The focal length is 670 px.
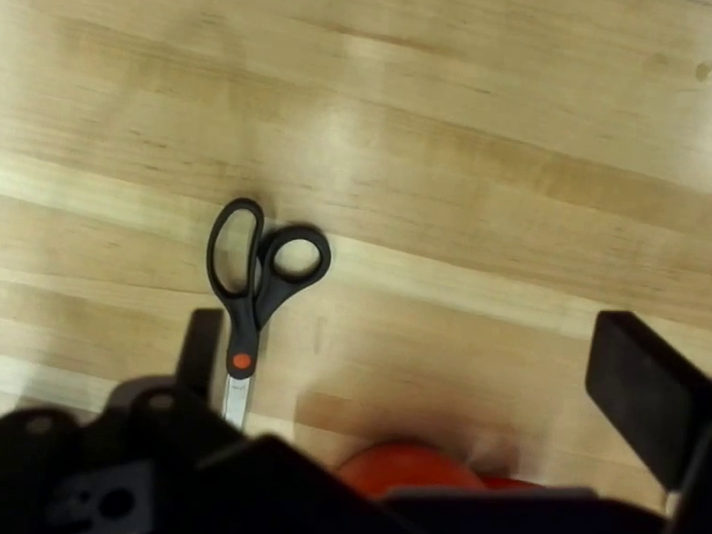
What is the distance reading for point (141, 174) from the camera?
1.246 ft

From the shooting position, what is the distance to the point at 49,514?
89 millimetres

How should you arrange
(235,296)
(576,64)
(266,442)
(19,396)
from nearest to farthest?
1. (266,442)
2. (576,64)
3. (235,296)
4. (19,396)

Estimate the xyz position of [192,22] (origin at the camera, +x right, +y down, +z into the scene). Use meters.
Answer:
(-0.088, -0.131, 0.351)

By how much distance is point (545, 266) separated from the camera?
420mm

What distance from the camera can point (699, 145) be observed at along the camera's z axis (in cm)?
39.8

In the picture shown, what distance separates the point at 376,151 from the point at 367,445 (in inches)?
8.02

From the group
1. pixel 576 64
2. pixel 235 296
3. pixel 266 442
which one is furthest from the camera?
pixel 235 296

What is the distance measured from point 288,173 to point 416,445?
0.671 ft

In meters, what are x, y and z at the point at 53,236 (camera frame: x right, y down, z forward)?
(-0.183, -0.018, 0.390)

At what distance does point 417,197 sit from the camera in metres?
0.399

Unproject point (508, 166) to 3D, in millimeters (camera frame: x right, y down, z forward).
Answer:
(87, -58, 395)

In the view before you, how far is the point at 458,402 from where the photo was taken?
17.84 inches

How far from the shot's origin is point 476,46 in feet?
1.207

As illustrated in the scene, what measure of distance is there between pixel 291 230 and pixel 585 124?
0.175 meters

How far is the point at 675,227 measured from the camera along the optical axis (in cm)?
41.6

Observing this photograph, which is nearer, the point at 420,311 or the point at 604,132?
the point at 604,132

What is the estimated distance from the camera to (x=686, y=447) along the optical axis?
0.132 m

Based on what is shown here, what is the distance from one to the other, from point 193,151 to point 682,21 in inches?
10.70

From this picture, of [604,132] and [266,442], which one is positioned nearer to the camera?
[266,442]

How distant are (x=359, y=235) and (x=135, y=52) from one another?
6.47 inches
